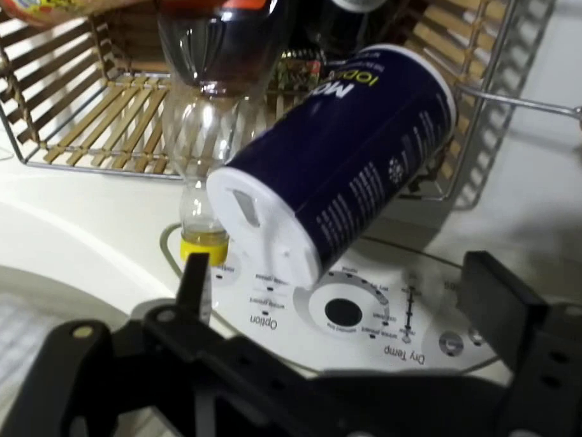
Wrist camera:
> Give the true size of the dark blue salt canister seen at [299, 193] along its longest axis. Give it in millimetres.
160
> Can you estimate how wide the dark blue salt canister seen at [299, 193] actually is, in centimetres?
7.7
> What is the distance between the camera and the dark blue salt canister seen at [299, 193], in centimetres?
23.9
